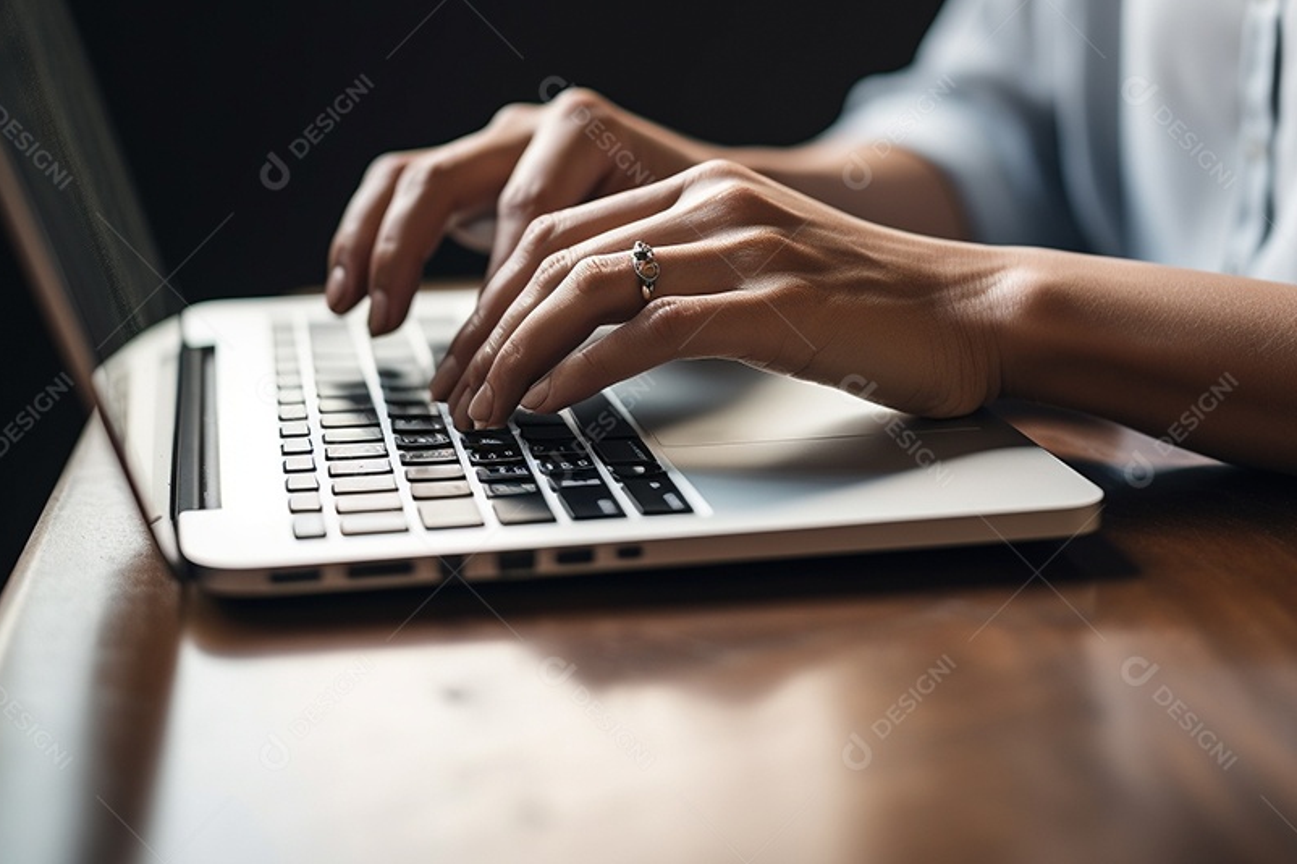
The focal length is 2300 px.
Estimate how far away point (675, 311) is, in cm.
63.0
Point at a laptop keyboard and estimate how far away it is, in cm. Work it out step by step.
Pixel: (432, 460)
Edges: (278, 410), (689, 502)
Size in pixels = √((689 - 278)² + (502 - 410)²) = 421 px
True size ≈ 11.5 cm
Distance from the camera = focal length · true size / size in pixels = 2300 · 11.5 / 421 = 62.8 cm
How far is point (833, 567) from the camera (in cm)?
58.7
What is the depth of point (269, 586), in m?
0.559
